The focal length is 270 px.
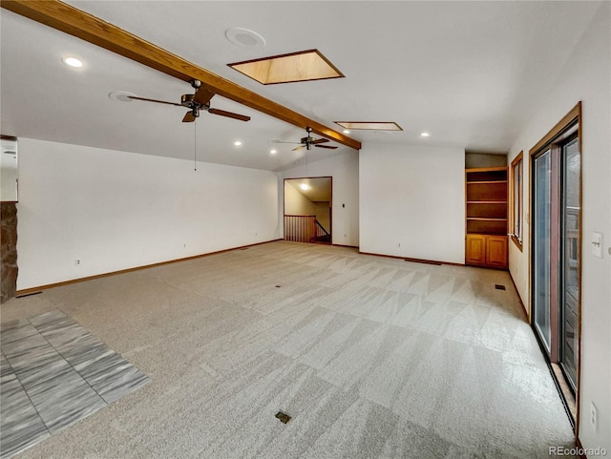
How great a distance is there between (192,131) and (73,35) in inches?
108

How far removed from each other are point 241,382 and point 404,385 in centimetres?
130

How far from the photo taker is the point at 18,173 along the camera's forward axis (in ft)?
13.8

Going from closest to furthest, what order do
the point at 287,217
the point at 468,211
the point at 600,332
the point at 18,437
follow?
the point at 600,332 → the point at 18,437 → the point at 468,211 → the point at 287,217

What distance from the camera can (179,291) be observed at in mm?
4352

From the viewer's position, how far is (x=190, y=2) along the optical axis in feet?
5.70

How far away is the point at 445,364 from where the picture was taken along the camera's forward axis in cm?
238

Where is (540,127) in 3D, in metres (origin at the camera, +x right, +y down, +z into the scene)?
(2.33, -1.01, 2.65)

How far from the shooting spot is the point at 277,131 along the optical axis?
17.4ft

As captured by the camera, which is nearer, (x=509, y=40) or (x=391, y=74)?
(x=509, y=40)

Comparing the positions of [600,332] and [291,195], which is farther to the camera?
[291,195]

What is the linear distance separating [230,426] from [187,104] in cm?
314

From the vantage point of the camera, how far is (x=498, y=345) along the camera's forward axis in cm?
267

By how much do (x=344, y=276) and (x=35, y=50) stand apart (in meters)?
4.82

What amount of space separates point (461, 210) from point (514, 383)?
4.42 m

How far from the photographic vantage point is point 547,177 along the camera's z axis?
9.13 ft

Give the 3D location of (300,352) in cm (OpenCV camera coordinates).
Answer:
(-5, 119, 257)

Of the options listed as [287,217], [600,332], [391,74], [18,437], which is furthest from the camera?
[287,217]

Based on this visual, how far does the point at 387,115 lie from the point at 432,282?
2.89 metres

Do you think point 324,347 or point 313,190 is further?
point 313,190

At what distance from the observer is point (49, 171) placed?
14.8 ft

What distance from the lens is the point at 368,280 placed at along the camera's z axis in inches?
191

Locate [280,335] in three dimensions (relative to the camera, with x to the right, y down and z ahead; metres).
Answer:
(-0.27, 1.15, 2.90)
